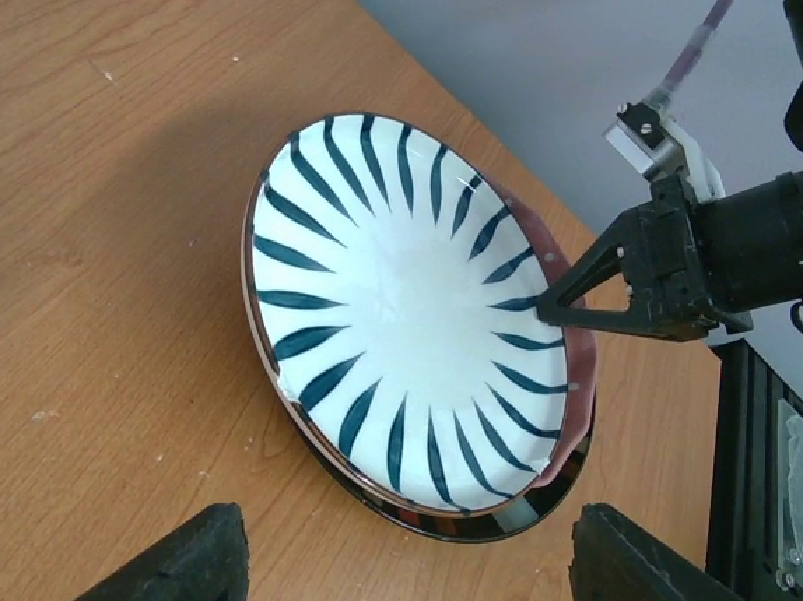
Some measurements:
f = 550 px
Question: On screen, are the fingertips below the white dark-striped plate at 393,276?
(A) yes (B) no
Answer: (A) yes

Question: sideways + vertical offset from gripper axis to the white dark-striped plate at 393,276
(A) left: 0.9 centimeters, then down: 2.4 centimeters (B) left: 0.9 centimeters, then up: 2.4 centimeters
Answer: (A) left: 0.9 centimeters, then down: 2.4 centimeters

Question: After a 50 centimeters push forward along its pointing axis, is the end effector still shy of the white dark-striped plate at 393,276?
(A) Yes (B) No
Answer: (B) No

